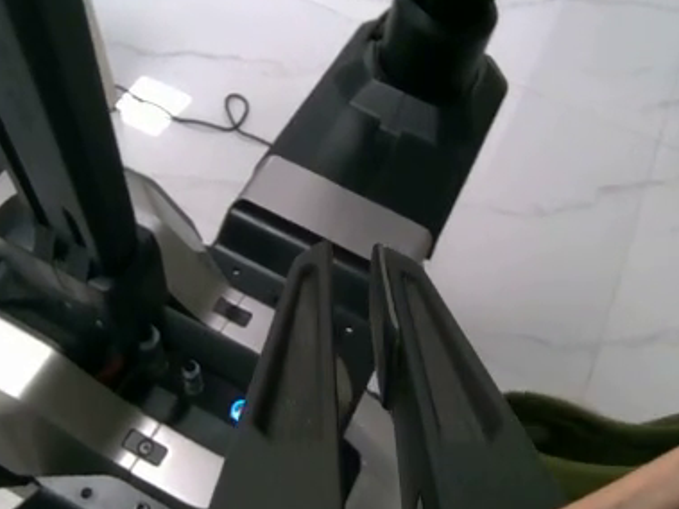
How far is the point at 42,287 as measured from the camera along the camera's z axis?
30.7 centimetres

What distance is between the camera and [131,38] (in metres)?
1.579

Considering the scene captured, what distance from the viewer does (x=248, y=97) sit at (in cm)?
152.2

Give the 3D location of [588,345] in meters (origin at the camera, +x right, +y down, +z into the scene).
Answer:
(0.521, 0.190, 1.238)

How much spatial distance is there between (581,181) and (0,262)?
141.2cm

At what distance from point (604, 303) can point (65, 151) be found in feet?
4.278

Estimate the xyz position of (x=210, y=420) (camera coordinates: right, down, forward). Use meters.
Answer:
(-0.085, 0.109, 0.375)

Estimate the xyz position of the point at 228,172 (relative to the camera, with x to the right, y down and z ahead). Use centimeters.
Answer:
(-26.6, -19.5, 139.1)

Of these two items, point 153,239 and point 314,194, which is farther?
point 314,194

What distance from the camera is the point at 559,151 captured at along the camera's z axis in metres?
1.537

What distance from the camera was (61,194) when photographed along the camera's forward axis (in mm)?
218

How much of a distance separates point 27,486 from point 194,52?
1.434 meters

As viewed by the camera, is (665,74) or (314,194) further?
(665,74)

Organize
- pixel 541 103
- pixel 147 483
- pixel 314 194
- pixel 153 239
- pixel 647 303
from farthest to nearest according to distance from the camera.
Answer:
pixel 541 103 → pixel 647 303 → pixel 314 194 → pixel 147 483 → pixel 153 239

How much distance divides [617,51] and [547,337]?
1038 mm

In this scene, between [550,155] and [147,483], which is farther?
[550,155]

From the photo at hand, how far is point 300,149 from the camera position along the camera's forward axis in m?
0.474

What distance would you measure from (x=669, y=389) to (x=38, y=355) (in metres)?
1.239

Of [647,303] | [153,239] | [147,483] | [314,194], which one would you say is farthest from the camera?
[647,303]

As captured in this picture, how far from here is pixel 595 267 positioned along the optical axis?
4.428 feet

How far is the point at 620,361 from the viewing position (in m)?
1.226

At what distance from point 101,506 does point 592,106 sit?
1.647 meters

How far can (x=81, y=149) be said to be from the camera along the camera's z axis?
7.74 inches
